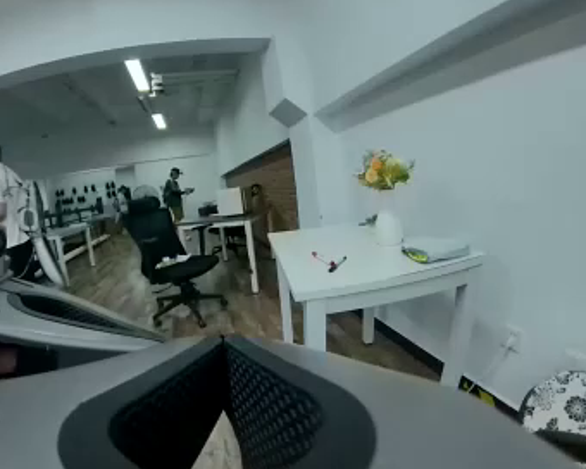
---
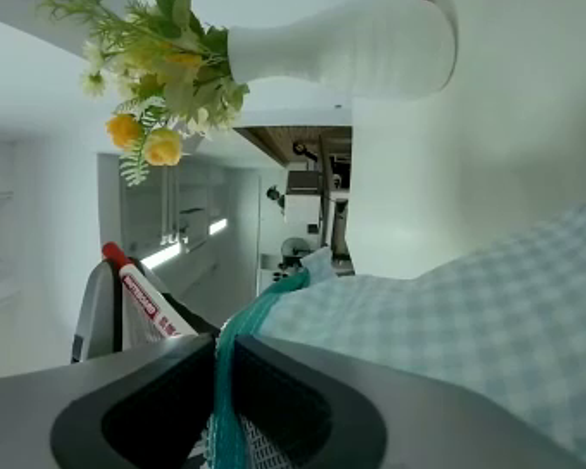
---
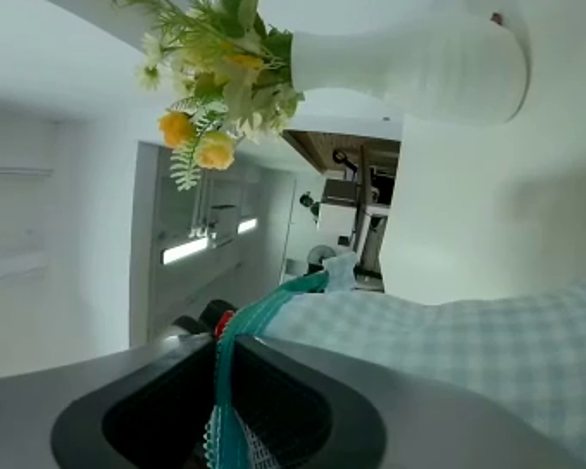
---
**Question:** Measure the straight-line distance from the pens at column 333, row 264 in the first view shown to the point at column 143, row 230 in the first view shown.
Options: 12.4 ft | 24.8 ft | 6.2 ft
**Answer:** 6.2 ft

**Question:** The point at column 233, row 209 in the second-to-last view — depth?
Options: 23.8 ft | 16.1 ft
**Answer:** 16.1 ft

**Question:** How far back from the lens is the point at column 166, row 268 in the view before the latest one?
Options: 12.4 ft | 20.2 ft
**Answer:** 12.4 ft

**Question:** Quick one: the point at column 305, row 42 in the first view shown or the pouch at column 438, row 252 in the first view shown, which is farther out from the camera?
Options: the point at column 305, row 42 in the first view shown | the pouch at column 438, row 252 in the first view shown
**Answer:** the point at column 305, row 42 in the first view shown

